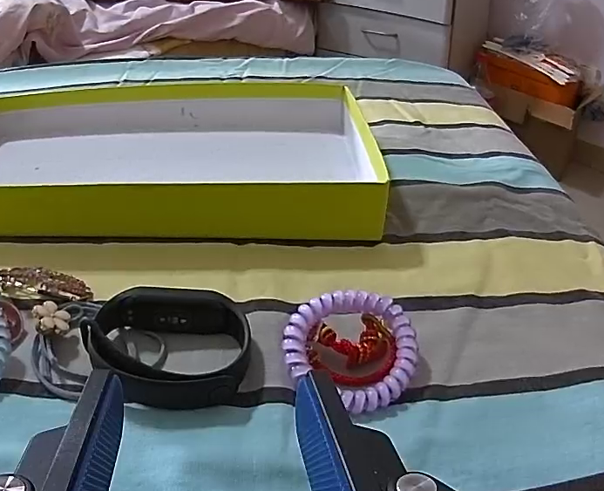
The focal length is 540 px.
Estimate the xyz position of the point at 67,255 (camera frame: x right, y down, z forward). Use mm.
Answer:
(-118, 5, 254)

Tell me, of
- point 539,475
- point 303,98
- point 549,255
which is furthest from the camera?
point 303,98

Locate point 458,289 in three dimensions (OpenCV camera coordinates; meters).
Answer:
(0.076, 0.020, 0.251)

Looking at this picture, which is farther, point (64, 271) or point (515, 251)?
point (515, 251)

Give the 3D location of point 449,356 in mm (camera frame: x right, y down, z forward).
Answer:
(62, 45, 215)

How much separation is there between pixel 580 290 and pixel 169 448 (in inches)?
8.42

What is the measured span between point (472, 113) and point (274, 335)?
0.310 meters

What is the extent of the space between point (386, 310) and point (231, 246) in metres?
0.093

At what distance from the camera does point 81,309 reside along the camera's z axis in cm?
21.8

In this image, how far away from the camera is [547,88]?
135.2 cm

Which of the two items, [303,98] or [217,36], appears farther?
[217,36]

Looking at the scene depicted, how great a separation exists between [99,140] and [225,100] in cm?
9.6

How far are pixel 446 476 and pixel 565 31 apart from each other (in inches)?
64.91

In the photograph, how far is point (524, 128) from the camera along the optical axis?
4.739ft

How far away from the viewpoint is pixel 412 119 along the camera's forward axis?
1.370 ft

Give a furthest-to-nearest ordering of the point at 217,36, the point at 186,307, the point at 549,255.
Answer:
the point at 217,36
the point at 549,255
the point at 186,307

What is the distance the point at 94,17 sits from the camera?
0.972 m

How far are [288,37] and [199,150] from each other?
1.043m

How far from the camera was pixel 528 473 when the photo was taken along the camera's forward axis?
0.553 feet

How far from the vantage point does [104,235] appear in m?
0.264

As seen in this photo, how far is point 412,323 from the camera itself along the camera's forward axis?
23.1 centimetres

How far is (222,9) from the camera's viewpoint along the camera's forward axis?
1.132m

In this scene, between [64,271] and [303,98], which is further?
[303,98]
